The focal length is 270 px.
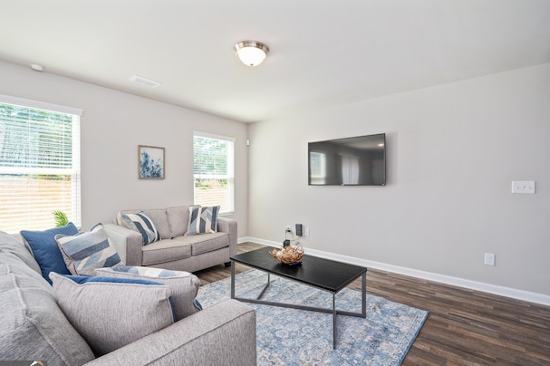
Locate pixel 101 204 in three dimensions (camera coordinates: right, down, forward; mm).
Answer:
(-2209, 272, 3510)

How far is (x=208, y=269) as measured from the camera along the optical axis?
3.84 meters

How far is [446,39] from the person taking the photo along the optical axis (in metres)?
2.31

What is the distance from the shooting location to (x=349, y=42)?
238 cm

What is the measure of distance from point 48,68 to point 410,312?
4.44 m

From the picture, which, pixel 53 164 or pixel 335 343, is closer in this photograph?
pixel 335 343

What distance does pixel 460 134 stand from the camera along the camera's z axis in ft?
10.4

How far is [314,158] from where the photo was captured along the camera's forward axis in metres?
4.42

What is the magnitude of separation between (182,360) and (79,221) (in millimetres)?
3255

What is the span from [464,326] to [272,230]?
3290 millimetres

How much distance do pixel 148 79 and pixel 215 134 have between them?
173 cm

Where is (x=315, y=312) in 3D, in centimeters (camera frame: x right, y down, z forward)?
(38, 120, 251)

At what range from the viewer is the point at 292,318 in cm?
241

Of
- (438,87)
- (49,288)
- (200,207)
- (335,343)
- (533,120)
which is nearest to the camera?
(49,288)

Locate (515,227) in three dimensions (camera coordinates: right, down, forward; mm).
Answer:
(2564, 479, 2857)

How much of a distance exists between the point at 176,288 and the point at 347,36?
7.49 feet

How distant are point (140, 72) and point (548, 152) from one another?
14.3ft

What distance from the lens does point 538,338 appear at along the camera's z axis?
2.09 meters

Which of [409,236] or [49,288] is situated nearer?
[49,288]

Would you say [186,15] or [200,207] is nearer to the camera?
[186,15]

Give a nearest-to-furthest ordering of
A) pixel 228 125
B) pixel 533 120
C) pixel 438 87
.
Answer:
pixel 533 120
pixel 438 87
pixel 228 125

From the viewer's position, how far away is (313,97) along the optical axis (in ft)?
12.5

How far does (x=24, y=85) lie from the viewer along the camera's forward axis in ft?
9.76
